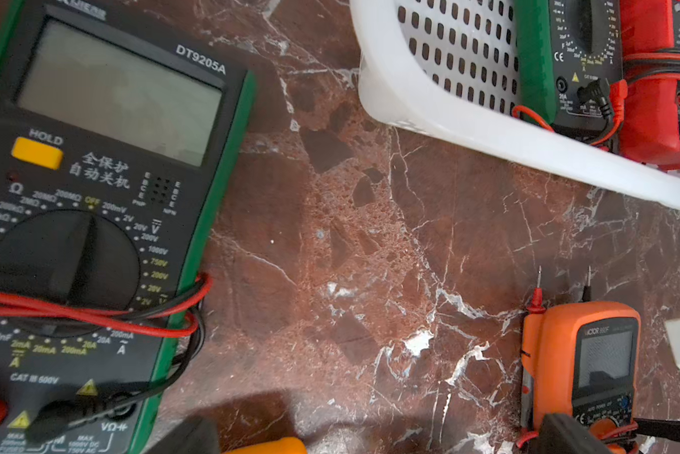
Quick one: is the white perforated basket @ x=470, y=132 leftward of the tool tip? No
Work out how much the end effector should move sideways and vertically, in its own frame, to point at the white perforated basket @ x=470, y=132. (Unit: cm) You'd move 3.1 centimeters right and 6.8 centimeters up.
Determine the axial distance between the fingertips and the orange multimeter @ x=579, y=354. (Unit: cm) About 10.7 centimeters along the axis.
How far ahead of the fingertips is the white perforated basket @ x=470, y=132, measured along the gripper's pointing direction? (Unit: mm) 50 millimeters in the pointing direction.
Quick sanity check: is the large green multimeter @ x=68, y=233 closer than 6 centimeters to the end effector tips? No
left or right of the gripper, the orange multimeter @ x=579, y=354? Should be right.
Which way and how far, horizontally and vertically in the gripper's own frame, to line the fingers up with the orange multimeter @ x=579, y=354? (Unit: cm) The gripper should go 13.6 centimeters right and 7.7 centimeters down.
